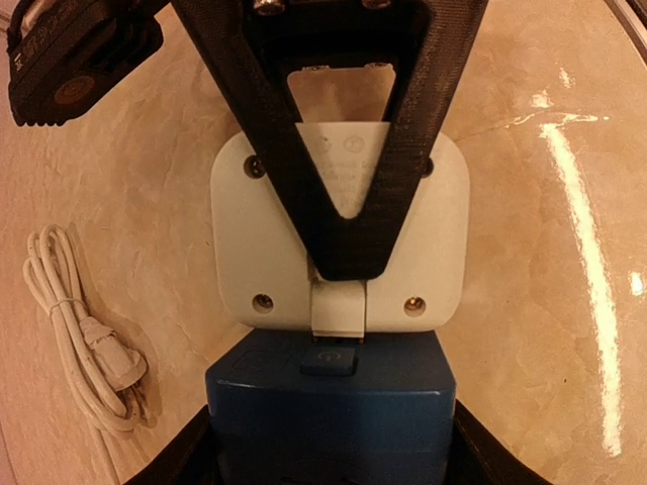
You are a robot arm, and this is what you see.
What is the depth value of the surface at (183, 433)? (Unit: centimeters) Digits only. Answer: 7.5
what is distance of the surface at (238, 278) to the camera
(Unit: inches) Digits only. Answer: 3.6
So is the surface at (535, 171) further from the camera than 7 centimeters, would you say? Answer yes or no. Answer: yes
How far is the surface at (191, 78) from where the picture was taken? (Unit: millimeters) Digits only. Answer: 212
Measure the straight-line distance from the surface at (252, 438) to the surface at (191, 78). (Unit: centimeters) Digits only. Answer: 22.2
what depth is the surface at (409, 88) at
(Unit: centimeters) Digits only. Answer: 6.5
